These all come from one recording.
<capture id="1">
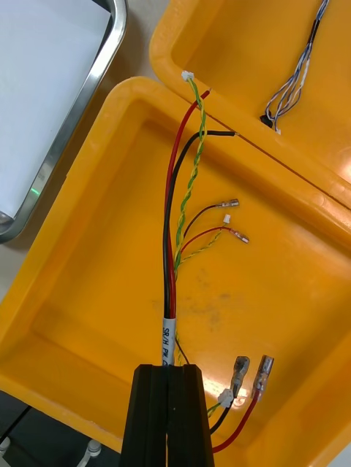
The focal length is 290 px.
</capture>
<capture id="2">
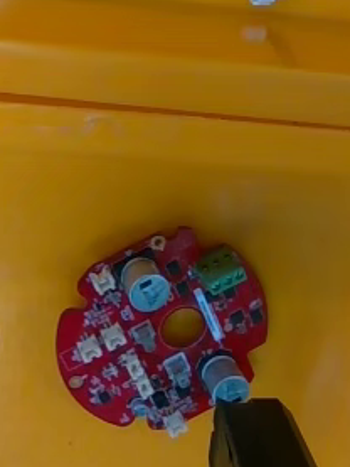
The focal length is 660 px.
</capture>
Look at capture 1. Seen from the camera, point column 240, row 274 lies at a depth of 301 mm.
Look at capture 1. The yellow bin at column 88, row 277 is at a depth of 310 mm.
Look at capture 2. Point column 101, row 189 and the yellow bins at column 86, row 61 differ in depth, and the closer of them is the yellow bins at column 86, row 61.
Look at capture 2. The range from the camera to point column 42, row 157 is 251 mm.
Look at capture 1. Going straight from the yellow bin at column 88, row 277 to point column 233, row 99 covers 229 mm.
